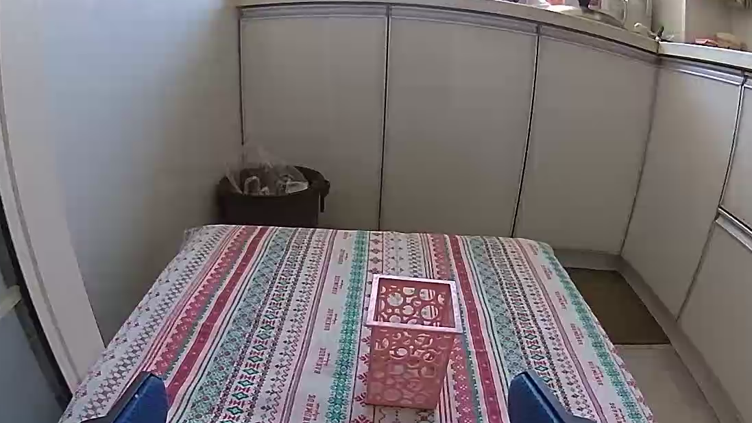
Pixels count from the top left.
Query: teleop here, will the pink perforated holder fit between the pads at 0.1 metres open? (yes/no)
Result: yes
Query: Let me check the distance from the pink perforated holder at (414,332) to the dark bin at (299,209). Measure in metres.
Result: 0.698 metres
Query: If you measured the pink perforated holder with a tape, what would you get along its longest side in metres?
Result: 0.119 metres
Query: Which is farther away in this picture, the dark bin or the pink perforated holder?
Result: the dark bin
